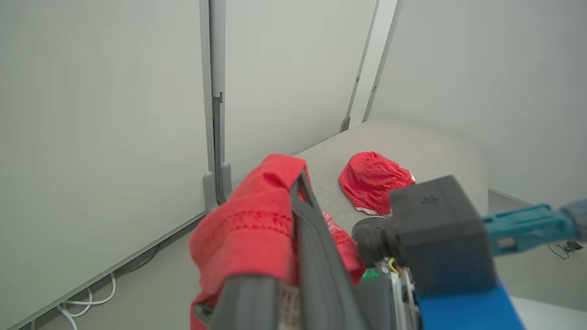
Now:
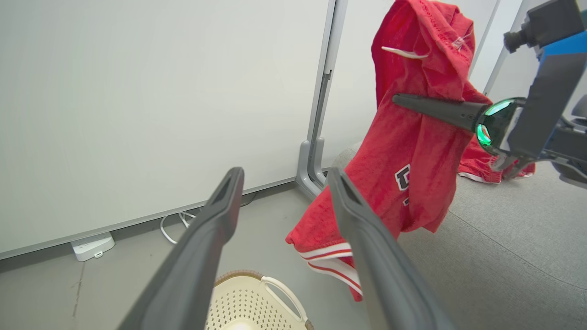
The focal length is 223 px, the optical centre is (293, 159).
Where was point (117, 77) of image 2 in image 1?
out of view
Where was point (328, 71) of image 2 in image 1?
[218, 94]
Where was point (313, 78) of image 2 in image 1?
[200, 105]
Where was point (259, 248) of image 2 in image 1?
[172, 315]
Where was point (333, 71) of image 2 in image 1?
[223, 93]
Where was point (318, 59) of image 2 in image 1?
[201, 84]
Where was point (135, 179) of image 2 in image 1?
out of view
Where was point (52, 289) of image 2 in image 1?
out of view
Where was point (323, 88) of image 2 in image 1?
[216, 112]
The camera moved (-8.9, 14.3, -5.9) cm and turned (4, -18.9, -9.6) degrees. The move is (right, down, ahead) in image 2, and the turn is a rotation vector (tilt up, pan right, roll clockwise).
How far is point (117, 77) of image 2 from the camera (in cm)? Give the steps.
Match in image 1: out of view, so can't triangulate
Estimated depth ~ 47.1 cm
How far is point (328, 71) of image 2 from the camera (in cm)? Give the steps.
Match in image 1: (218, 94)
Lens distortion: small
With the camera's turn undone = (218, 94) rotated by (-4, 18.9, 9.6) degrees = (304, 108)
Disparity in y = 108 - 71 = 37 px
Pixels from centre = 108 - 159 = -51 px
Depth = (focal length * move down - pixels from centre * move ahead) / disparity = (223 * 14.3 - (-51) * (-5.9)) / 37 = (3188.9 - 300.9) / 37 = 2888 / 37 = 78.1 cm
